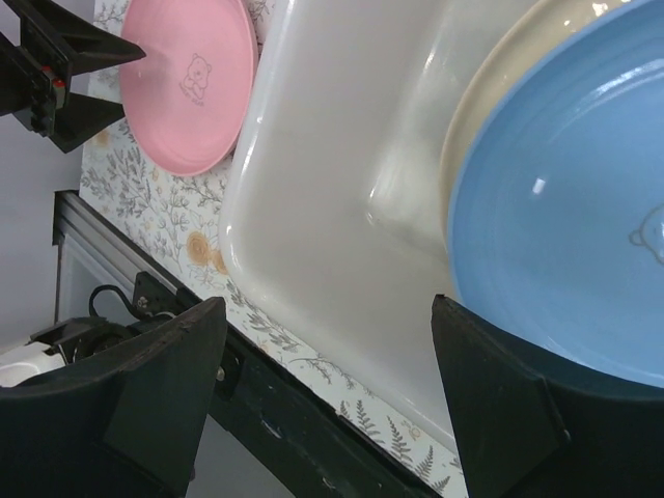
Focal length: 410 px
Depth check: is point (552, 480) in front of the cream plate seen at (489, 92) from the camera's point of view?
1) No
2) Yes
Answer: 2
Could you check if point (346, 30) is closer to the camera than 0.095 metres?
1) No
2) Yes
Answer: 1
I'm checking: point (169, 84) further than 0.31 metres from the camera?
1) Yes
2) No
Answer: 1
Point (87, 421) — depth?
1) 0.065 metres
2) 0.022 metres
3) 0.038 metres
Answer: 1
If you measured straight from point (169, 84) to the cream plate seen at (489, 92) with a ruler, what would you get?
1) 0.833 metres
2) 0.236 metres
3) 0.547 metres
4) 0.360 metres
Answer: 4
